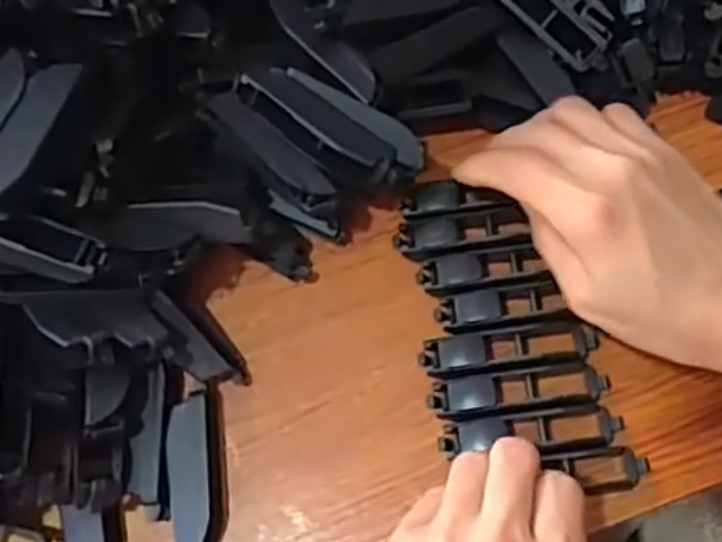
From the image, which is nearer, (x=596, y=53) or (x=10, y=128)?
(x=10, y=128)

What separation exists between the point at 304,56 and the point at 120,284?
0.411ft

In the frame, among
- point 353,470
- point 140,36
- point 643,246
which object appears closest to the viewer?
point 643,246

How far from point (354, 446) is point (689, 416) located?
0.473ft

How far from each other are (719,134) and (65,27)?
0.30 metres

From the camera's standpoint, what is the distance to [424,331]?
37.5 cm

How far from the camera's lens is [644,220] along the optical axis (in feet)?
0.96

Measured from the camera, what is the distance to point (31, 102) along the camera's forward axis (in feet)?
1.05

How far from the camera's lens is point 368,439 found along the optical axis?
0.36 metres

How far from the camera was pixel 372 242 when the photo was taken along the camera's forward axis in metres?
0.39

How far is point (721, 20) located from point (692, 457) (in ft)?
0.67

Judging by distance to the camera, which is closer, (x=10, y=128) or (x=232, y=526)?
(x=10, y=128)

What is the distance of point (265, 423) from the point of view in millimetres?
368

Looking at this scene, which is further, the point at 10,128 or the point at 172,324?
the point at 172,324

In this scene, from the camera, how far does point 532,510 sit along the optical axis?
0.28m

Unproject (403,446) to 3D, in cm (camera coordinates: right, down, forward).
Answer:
(1.8, 7.6, 36.0)

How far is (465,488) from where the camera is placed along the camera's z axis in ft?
0.96

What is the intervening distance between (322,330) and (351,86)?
110 millimetres

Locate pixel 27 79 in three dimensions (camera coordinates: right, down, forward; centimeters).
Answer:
(-12.6, -7.2, 32.0)

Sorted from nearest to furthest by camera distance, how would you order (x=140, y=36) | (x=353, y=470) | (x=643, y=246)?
(x=643, y=246), (x=140, y=36), (x=353, y=470)

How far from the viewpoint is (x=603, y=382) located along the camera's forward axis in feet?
1.18

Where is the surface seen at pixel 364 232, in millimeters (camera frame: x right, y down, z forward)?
(2, -18, 394)

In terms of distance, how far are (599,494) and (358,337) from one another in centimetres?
12.5
